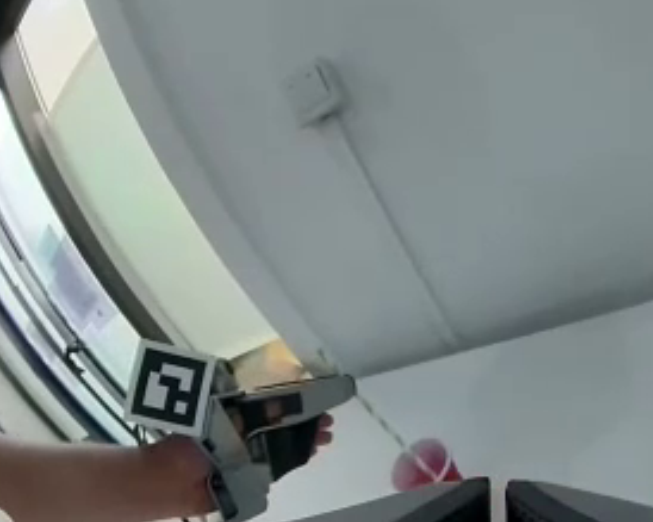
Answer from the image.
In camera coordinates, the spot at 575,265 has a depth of 20.5 inches.
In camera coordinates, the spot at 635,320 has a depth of 14.7 inches.
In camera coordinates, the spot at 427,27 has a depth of 19.5 inches.
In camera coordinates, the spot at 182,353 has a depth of 11.5 inches.
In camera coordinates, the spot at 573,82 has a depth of 16.6 inches.
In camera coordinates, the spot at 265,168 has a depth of 28.1 inches.
